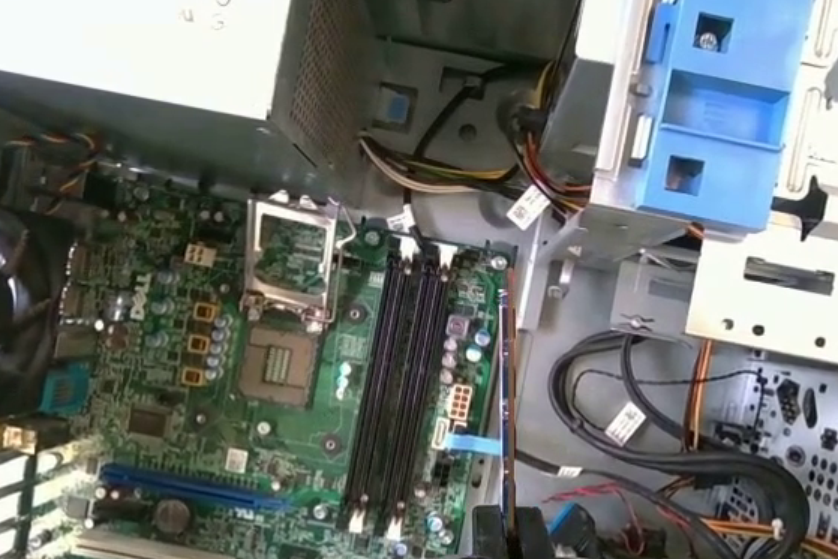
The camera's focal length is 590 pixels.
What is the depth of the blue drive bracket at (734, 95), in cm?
17.7
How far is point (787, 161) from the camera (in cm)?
18.6
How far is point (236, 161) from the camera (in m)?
0.262
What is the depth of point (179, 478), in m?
0.332
